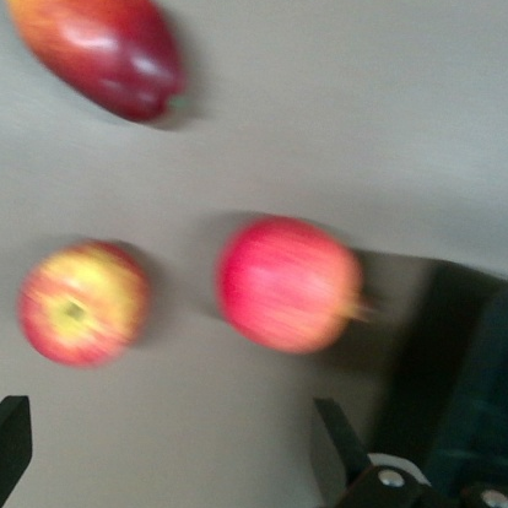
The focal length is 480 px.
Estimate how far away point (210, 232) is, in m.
0.315
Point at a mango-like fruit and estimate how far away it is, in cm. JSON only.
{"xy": [86, 22], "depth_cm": 24.4}
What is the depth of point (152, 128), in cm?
30.6
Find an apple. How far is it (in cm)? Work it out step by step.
Position in the image: (86, 296)
Edge pixels: (33, 345), (136, 262)
Apparent span = √((136 - 33)² + (345 - 262)²) = 132 px
Real span ≈ 7.7 cm
Depth = focal length × real span / apparent span = 480 × 7.7 / 132 = 28.0 cm
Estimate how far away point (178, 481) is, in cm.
35.3
